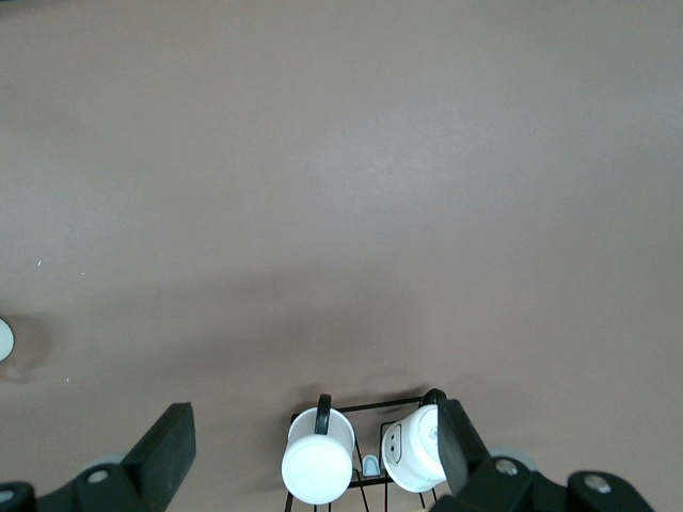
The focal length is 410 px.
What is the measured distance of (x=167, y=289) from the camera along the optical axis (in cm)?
62.0

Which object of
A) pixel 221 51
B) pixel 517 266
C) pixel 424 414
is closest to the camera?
pixel 424 414

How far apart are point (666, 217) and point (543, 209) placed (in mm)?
186

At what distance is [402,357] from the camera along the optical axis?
63.7 cm

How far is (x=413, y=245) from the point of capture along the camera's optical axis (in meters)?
0.615

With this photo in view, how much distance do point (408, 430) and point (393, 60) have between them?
501 mm

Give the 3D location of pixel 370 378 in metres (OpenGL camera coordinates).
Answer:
(0.041, -0.187, -0.641)

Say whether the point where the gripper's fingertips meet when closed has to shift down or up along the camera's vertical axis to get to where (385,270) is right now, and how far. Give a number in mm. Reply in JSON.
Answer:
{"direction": "up", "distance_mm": 41}

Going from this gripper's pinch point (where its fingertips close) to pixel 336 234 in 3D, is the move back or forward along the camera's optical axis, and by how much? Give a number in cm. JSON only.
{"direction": "forward", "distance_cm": 44.8}

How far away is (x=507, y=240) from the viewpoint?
2.016ft

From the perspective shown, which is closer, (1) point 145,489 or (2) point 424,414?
(1) point 145,489

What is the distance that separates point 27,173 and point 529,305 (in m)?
0.771

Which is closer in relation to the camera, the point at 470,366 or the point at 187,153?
the point at 187,153

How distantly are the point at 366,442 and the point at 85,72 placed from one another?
2.266 ft

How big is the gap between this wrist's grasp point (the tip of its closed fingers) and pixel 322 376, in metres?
0.492

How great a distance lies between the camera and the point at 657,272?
62.1 centimetres

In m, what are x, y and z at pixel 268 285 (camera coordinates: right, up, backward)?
(-0.114, -0.042, -0.621)

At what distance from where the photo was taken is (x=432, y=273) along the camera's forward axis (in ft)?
2.035

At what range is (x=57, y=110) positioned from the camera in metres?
0.586

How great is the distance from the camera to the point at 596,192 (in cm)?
60.6

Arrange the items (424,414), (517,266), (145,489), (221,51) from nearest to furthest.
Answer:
(145,489) < (424,414) < (221,51) < (517,266)

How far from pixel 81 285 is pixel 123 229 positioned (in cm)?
10.9

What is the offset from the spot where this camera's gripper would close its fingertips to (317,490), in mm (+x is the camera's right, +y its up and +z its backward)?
(-22, -222, -333)

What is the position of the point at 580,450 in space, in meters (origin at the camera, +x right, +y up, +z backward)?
(0.379, -0.311, -0.658)

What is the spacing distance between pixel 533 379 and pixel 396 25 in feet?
1.857

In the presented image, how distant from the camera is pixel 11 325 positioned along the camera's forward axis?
0.624 meters

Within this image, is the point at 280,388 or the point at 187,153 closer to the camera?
the point at 187,153
